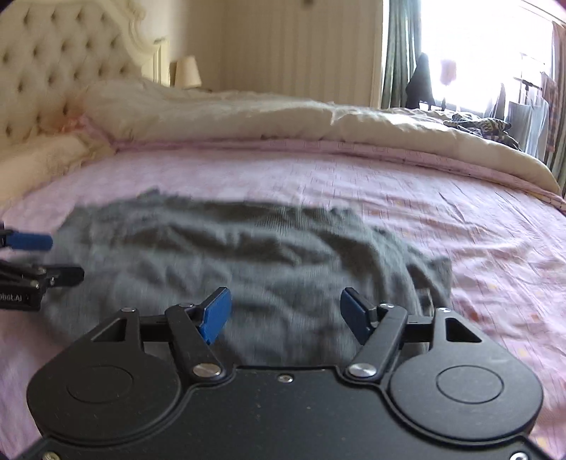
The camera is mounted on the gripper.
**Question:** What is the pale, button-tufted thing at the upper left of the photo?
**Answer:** It is a padded headboard.

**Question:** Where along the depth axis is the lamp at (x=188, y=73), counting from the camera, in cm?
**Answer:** The depth at the lamp at (x=188, y=73) is 149.7 cm.

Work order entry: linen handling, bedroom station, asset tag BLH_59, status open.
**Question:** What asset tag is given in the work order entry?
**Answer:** The asset tag is BLH_59.

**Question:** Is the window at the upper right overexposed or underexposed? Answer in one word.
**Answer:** Overexposed

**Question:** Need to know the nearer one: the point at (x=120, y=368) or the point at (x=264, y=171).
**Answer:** Of the point at (x=120, y=368) and the point at (x=264, y=171), the camera is closer to the point at (x=120, y=368).

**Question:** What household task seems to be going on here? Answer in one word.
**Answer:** Folding

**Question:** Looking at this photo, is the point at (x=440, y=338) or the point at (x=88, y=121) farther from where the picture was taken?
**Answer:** Of the point at (x=440, y=338) and the point at (x=88, y=121), the more remote from the camera is the point at (x=88, y=121).

